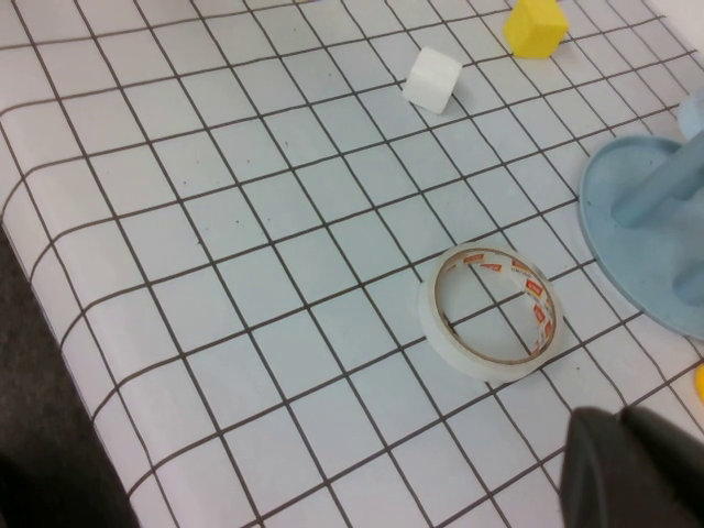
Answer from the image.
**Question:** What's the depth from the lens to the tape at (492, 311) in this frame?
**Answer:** Maybe 44.5 centimetres.

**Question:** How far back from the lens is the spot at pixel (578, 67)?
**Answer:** About 59.5 centimetres.

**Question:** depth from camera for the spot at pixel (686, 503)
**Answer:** 8.4 centimetres or so.

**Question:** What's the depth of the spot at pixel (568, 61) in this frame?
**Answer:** Estimated at 59.5 centimetres.

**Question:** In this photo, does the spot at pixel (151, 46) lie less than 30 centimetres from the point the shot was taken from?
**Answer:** no

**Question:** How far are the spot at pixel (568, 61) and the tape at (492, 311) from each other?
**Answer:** Somewhere around 28.0 centimetres.

